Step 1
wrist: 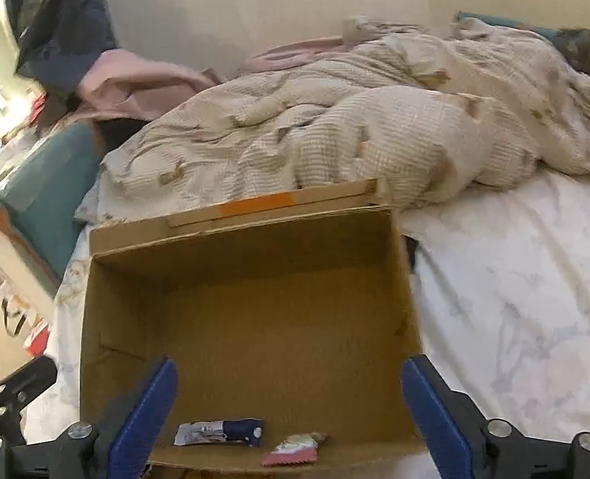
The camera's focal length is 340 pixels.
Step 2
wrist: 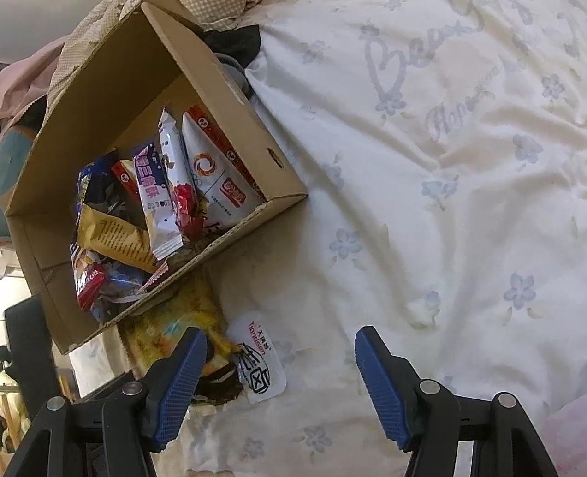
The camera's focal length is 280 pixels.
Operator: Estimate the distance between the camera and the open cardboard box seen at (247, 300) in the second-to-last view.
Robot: The depth is 35.4 centimeters.
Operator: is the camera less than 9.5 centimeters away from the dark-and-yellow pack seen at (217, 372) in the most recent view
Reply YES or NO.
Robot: NO
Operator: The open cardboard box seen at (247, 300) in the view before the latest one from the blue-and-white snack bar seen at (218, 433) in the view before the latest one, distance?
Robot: 14.1 centimeters
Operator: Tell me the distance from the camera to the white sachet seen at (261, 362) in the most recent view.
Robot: About 19.9 centimeters.
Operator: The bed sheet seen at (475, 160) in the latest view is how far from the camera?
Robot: I'd estimate 15.1 centimeters.
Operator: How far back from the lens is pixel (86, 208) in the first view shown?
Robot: About 69.1 centimeters from the camera.
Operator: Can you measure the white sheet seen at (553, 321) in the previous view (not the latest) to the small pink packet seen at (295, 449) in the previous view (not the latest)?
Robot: Estimated: 29.3 centimeters.
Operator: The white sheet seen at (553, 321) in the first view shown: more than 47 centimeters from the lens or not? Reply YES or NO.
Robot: NO
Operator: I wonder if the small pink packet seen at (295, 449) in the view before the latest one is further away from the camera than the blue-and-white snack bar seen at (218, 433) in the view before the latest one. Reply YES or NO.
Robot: NO
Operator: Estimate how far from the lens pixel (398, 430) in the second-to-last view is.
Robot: Approximately 26.4 centimeters.
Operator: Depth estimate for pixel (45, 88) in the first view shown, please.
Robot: Maybe 71.6 centimeters.
